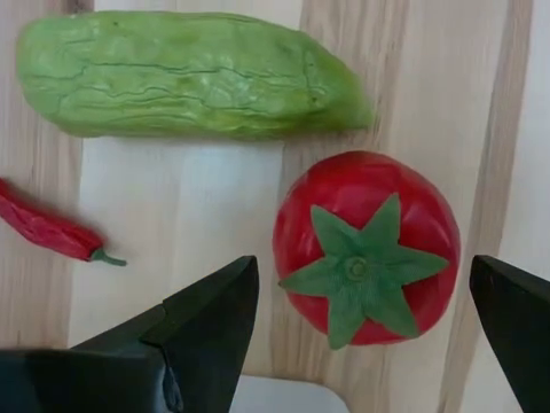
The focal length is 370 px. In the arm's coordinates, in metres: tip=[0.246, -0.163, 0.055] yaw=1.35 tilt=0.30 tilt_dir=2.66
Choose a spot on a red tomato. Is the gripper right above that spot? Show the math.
Red tomato: pixel (348, 184)
Where the gripper would land: (365, 275)
Gap right in the image ≈ -0.004 m
Gap up in the image ≈ 0.027 m
Image right, in the arm's axes = (cos(yaw), sin(yaw)) = (cos(1.35), sin(1.35)) = (0.219, 0.976)
Image up, in the arm's axes = (-sin(yaw), cos(yaw)) = (-0.976, 0.219)
Move = gap right × image right + gap up × image up = -0.004 × (0.219, 0.976) + 0.027 × (-0.976, 0.219) = (-0.027, 0.002) m
Target = tip + move = (0.246, -0.163) + (-0.027, 0.002) = (0.219, -0.161) m
Distance to move = √((-0.027)² + 0.002²) = 0.027 m
Lined up (within 0.02 m)? 0.027 ≥ 0.02, so no
